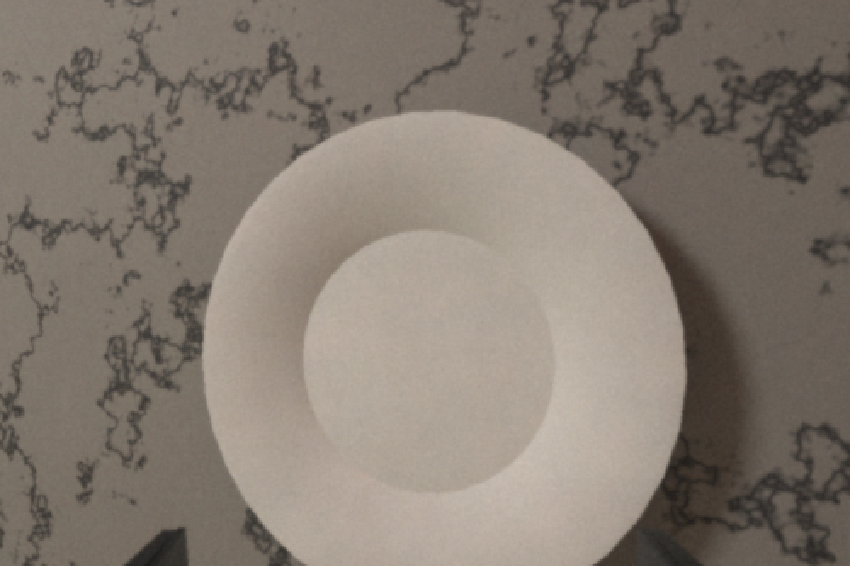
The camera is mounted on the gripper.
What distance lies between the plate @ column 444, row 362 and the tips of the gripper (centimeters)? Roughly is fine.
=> ~7cm
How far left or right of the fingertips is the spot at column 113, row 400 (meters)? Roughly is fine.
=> Left: 0.11m
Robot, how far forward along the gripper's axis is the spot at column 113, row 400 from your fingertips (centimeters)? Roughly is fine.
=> ~11cm
